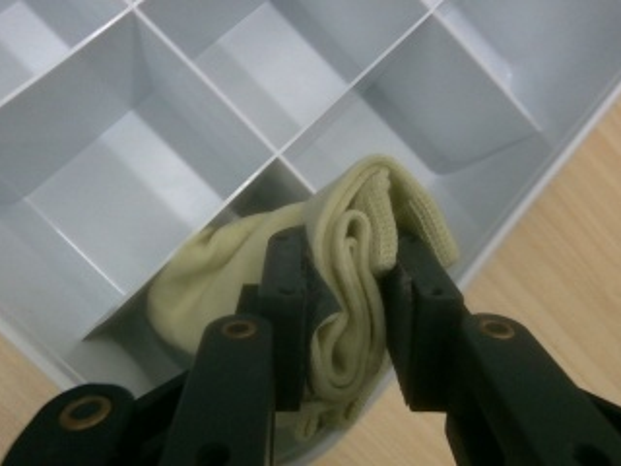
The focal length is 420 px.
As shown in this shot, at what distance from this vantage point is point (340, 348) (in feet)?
0.287

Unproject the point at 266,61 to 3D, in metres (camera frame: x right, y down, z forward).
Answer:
(-0.020, -0.079, 0.192)

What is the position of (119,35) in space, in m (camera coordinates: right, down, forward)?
(-0.060, -0.061, 0.129)

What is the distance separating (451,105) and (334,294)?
0.416 feet

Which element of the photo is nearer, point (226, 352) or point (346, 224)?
point (226, 352)

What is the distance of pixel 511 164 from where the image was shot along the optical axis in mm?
154

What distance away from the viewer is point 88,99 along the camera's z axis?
0.144 m

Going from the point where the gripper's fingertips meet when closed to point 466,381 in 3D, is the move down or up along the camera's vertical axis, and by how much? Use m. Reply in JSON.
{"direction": "down", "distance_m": 0.017}

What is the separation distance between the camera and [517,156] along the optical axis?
0.510ft

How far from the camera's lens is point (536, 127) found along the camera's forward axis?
15.9 cm

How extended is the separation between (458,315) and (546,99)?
6.26 inches

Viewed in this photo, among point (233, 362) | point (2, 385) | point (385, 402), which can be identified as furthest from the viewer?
point (385, 402)

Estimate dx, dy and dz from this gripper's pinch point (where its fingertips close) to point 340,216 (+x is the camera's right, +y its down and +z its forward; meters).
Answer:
(0.000, -0.010, -0.024)

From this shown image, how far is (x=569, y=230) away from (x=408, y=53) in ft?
0.418

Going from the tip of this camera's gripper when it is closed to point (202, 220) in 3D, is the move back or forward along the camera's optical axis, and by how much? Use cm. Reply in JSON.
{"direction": "forward", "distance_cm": 6.4}

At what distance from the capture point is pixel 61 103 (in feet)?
0.437

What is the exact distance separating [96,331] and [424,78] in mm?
156

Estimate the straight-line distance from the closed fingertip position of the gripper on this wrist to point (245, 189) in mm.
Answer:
31

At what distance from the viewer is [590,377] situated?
21.3 cm

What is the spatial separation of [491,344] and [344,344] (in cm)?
3.2

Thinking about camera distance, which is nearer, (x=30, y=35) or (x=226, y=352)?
(x=226, y=352)

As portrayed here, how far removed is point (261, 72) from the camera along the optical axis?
19.1 cm

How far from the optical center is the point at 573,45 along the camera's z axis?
0.604 feet

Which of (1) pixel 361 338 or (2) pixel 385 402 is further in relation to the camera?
(2) pixel 385 402

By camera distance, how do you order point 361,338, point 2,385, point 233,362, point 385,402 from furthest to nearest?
point 385,402 > point 2,385 > point 361,338 > point 233,362

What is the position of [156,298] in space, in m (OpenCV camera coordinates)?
(-0.043, 0.018, 0.116)

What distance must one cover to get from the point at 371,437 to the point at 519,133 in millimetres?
140
